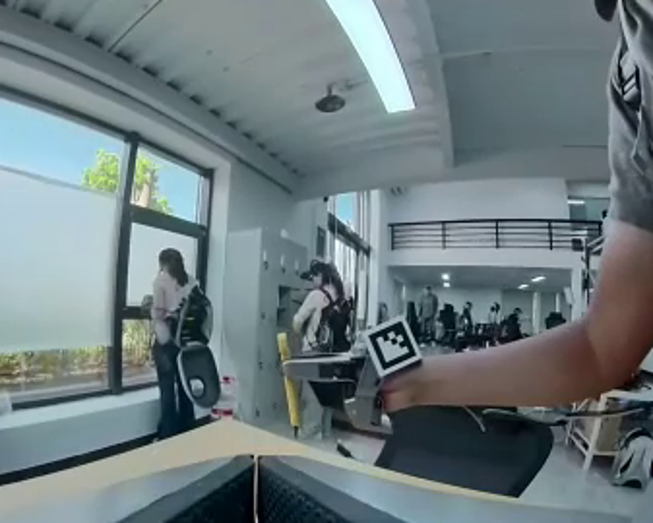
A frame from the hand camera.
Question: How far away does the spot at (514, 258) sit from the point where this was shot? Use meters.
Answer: Around 4.58 meters

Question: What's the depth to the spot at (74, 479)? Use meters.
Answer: Around 0.35 meters

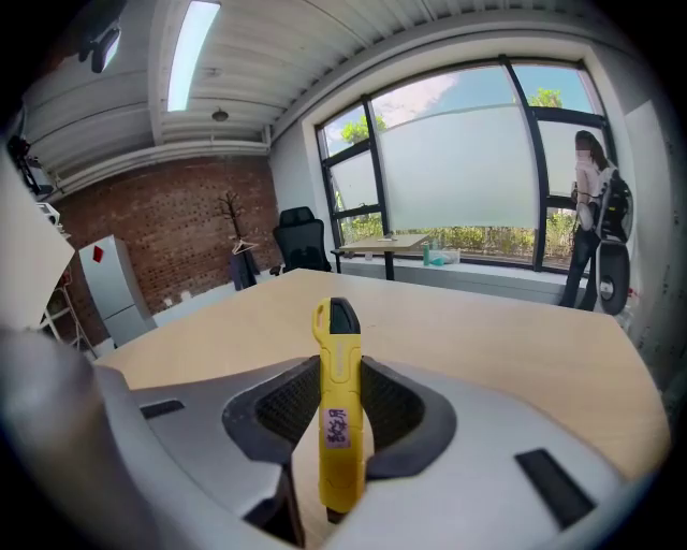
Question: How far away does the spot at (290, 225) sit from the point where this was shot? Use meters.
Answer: Around 1.55 meters

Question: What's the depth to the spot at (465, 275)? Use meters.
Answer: Around 1.35 meters

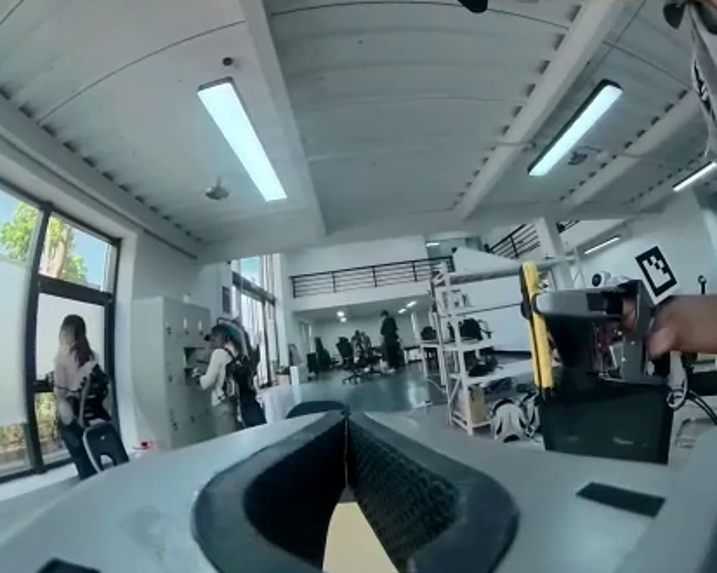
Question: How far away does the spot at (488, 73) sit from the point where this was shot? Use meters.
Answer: Around 1.51 meters

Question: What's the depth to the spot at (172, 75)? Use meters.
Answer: Around 1.14 meters

